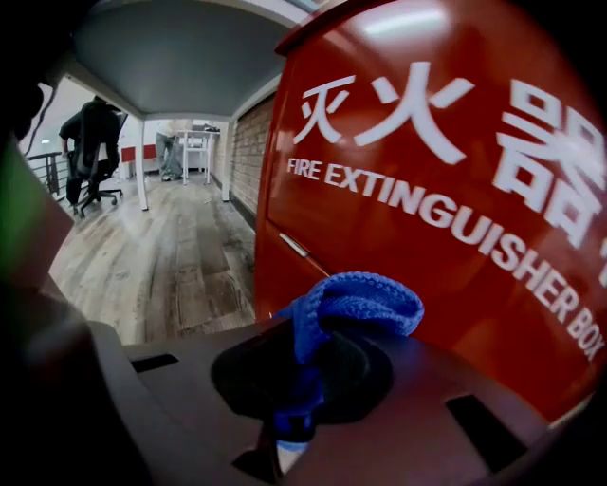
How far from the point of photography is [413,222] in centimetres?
4.9

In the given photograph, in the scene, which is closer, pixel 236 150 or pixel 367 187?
pixel 367 187

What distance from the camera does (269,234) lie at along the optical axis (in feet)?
0.495

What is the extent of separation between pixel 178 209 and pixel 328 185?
131.0 centimetres

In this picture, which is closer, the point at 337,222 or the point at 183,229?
the point at 337,222

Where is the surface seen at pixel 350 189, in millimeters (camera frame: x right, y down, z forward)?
(22, -28, 68)

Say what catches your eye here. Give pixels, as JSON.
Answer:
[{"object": "blue knitted cloth", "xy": [356, 303]}, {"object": "office chair", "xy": [90, 142]}]

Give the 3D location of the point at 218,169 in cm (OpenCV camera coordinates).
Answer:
(-119.0, -101.3, 162.2)

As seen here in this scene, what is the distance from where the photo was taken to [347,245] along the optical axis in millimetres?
77

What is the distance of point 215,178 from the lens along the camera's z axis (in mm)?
1822

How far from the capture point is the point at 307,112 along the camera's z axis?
0.257 ft

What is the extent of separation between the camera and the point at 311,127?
0.079 meters

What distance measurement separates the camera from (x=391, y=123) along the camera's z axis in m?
0.044

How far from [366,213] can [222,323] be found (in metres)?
0.423

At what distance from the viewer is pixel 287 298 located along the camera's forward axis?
0.145 metres

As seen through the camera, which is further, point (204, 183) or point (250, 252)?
point (204, 183)

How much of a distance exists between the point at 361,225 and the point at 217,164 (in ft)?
7.648

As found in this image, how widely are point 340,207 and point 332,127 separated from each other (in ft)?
0.152
